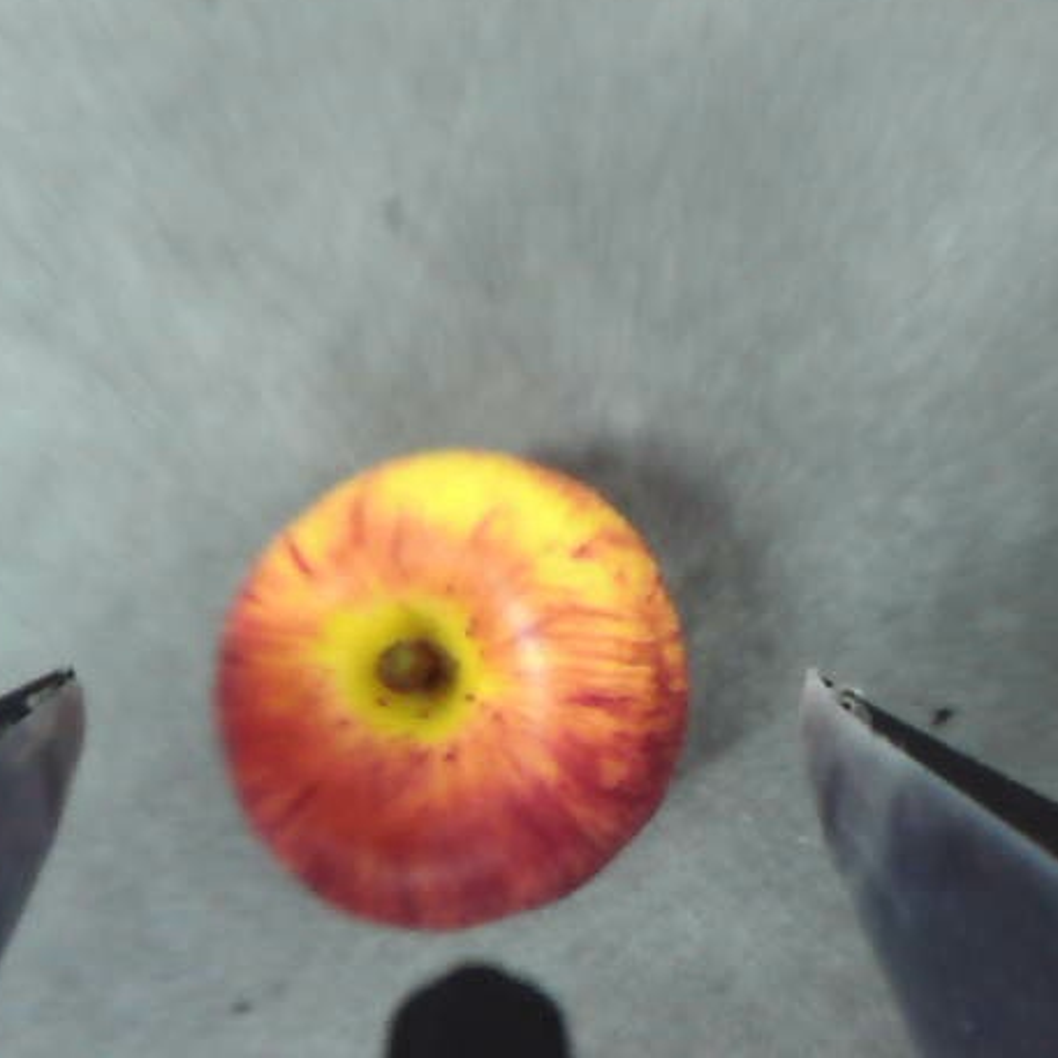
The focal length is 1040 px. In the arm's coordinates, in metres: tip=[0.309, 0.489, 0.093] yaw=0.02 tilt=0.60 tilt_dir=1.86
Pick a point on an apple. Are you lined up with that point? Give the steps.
Apple: pixel (452, 684)
Going straight down, the gripper lands at: (468, 700)
Gap right in the image ≈ -0.002 m
Gap up in the image ≈ 0.002 m
Image right, in the arm's axes = (cos(yaw), sin(yaw)) = (cos(0.02), sin(0.02)) = (1.000, 0.020)
Image up, in the arm's axes = (-sin(yaw), cos(yaw)) = (-0.020, 1.000)
Move = gap right * image right + gap up * image up = -0.002 * (1.000, 0.020) + 0.002 * (-0.020, 1.000) = (-0.002, 0.002) m
Target = tip + move = (0.309, 0.489) + (-0.002, 0.002) = (0.307, 0.491) m
Distance to move = sqrt((-0.002)^2 + 0.002^2) = 0.003 m
Lined up (within 0.02 m)? 0.003 < 0.02, so yes
